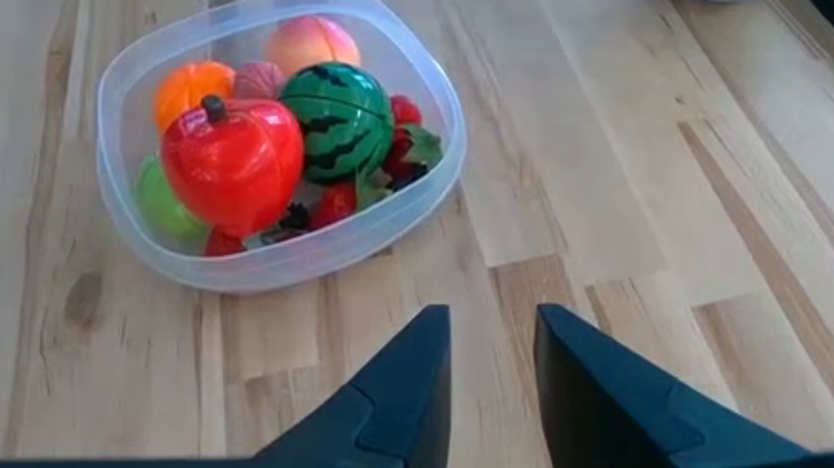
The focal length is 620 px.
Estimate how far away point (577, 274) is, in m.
0.312
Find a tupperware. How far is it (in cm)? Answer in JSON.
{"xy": [225, 33], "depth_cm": 34.9}
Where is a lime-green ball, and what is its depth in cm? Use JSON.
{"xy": [170, 219], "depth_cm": 28.7}
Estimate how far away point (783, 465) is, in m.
0.041
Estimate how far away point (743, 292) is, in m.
0.307
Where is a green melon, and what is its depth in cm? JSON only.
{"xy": [336, 97], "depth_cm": 28.5}
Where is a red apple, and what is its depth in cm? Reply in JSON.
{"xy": [233, 143], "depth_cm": 24.8}
